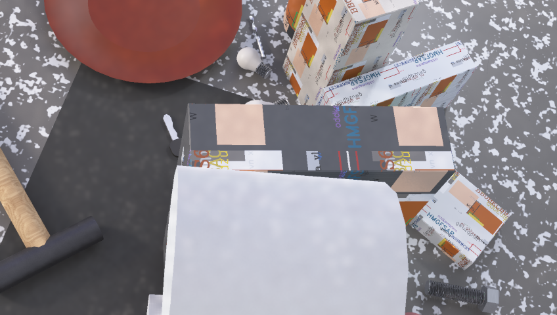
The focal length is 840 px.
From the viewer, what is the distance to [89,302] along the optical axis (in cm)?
80.7

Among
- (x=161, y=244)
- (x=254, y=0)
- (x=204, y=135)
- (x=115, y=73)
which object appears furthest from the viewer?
(x=254, y=0)

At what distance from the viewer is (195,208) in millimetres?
348

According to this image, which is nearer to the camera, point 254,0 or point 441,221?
point 441,221

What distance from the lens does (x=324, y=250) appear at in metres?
0.35

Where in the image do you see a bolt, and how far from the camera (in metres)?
(465, 294), 0.861 metres

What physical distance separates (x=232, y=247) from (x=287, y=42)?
2.153 ft

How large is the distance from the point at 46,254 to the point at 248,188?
48.2 centimetres

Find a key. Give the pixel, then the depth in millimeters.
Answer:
(173, 136), 895 millimeters

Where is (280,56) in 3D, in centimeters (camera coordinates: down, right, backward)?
(-11.7, 0.3, -96.7)

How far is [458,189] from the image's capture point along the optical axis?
35.66 inches

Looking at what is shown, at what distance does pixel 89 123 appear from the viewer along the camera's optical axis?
0.89 metres

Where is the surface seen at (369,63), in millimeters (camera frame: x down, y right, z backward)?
(-97, 93, -861)

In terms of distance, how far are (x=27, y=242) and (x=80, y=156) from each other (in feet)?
0.37

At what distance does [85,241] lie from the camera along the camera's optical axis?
0.81 m

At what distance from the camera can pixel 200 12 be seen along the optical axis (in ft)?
3.17

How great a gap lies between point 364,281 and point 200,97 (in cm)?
59.8

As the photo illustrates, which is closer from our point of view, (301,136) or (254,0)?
(301,136)

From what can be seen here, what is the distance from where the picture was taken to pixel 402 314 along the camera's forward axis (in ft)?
1.16

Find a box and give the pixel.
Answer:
(343, 41)
